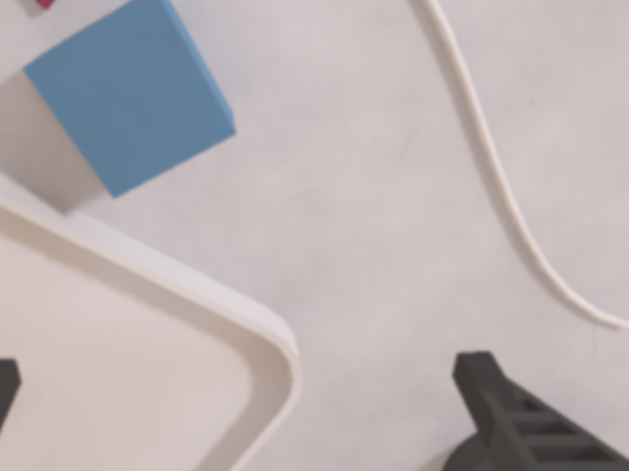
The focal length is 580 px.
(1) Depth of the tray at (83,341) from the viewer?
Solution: 0.271 metres
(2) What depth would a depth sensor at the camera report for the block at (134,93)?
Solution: 0.195 metres
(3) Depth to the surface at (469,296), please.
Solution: 0.301 metres
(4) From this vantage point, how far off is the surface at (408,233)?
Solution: 0.278 metres
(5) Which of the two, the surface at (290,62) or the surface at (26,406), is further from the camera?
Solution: the surface at (26,406)
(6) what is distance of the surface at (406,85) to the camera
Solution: 0.243 metres
